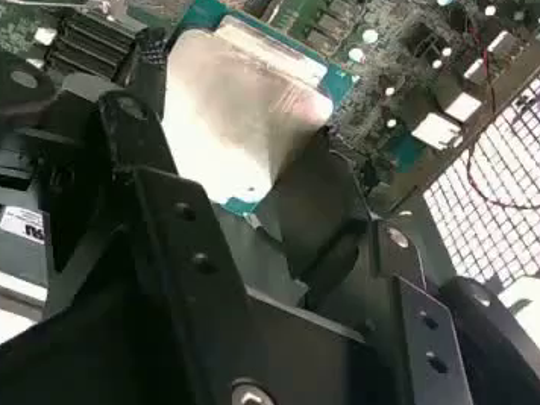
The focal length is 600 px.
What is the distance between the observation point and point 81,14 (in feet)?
0.989

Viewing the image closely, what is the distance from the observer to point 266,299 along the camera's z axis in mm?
90

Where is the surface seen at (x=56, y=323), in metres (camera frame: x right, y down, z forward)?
(-0.024, 0.014, 0.068)

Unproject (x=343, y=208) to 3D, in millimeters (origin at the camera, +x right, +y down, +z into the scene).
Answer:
(15, 1, 131)

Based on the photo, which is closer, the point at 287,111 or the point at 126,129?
the point at 126,129

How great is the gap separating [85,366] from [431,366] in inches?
1.95

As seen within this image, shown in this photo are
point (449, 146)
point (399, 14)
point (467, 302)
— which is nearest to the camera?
point (467, 302)

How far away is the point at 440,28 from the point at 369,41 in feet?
0.132

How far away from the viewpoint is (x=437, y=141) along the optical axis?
341 mm

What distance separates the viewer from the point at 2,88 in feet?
0.300

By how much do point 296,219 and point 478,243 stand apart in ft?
0.614

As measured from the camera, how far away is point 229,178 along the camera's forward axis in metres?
0.159

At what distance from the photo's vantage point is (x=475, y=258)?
0.998 ft

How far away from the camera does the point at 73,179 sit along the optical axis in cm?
10.4

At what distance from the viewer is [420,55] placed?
33.0 cm

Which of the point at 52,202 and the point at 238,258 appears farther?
the point at 238,258

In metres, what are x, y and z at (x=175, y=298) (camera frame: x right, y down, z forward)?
(-0.011, 0.011, 0.071)

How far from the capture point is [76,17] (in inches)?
11.88

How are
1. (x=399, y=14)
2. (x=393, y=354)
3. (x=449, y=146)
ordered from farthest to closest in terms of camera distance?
(x=449, y=146) → (x=399, y=14) → (x=393, y=354)

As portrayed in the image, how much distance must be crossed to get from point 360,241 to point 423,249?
0.727 ft

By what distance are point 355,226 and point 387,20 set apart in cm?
22.4

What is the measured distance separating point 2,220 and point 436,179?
0.758ft

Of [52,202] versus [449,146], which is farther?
[449,146]
